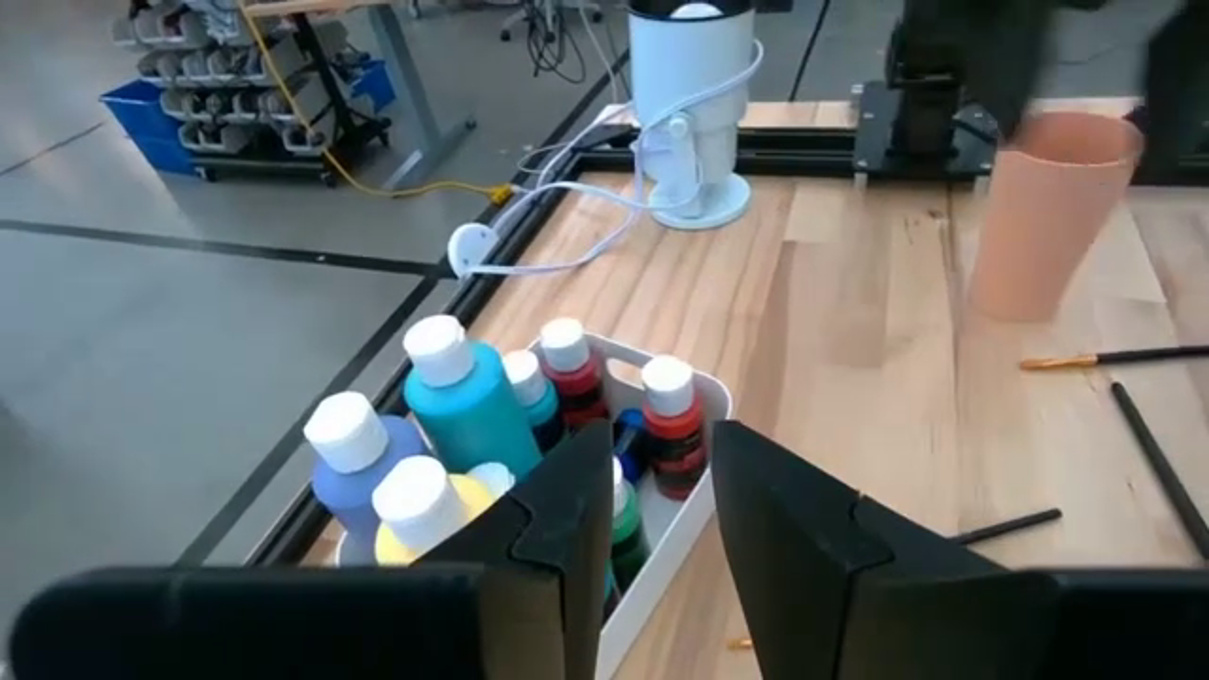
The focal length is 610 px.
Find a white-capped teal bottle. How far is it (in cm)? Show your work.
Pixel: (459, 397)
Endpoints: (426, 320), (489, 459)
Size in pixels = sqrt((489 - 426)^2 + (459 - 320)^2) = 153 px
Physical size: about 7.6 cm
Distance = focal length * physical size / size in pixels = 610 * 7.6 / 153 = 30.3 cm
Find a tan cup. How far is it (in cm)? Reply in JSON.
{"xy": [1064, 167], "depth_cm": 35.5}
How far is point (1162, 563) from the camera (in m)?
0.31
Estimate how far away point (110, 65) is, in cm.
421.9
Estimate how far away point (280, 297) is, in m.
2.21
